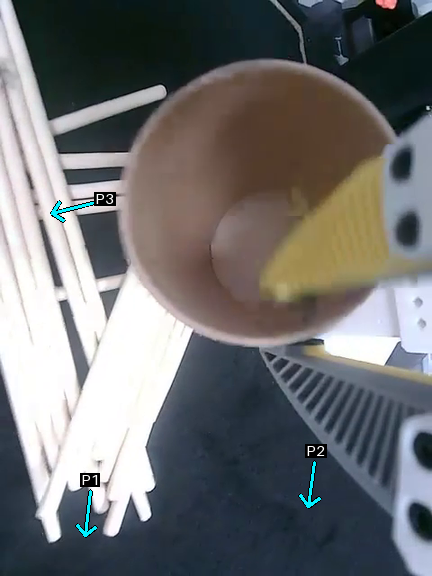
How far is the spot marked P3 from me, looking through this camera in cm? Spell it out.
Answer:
Sixteen centimetres.
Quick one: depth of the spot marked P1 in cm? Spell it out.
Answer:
Seventeen centimetres.
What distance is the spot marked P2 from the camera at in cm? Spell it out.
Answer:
Twenty-four centimetres.
